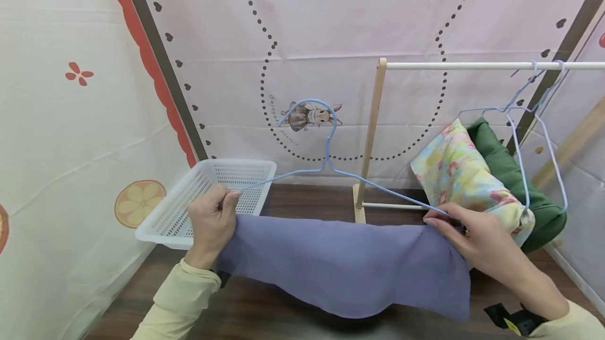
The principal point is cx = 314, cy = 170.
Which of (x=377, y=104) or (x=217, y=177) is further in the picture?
(x=217, y=177)

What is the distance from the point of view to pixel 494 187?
1.360 ft

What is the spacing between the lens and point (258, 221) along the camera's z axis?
0.37 metres

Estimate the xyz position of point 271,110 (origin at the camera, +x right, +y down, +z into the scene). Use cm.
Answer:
(-12.0, -18.6, 64.2)

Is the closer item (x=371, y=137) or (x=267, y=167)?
(x=371, y=137)

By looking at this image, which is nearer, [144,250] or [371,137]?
[371,137]

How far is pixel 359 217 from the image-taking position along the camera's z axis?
0.66m

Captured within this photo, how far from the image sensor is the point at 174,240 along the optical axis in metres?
0.60

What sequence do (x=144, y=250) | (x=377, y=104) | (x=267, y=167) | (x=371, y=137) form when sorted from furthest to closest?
1. (x=267, y=167)
2. (x=144, y=250)
3. (x=371, y=137)
4. (x=377, y=104)

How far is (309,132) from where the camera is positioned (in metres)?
0.69

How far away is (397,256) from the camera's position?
0.34 m

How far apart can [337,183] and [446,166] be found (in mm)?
322

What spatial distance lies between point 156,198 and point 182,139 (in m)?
0.20

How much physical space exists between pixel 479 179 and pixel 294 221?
0.37 m

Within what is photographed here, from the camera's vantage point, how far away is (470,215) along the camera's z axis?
0.30m

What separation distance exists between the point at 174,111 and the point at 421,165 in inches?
28.33

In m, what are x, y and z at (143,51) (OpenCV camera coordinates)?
(-0.390, -0.304, 0.527)

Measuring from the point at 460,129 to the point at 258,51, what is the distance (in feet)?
1.81

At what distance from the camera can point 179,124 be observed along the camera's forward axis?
0.66 meters

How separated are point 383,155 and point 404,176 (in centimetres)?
10.9

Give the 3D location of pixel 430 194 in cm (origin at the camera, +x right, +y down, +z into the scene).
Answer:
(31.0, 7.3, 61.5)

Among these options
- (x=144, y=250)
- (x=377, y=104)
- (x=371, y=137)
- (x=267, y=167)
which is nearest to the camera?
(x=377, y=104)

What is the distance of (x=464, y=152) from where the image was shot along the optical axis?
1.719 feet
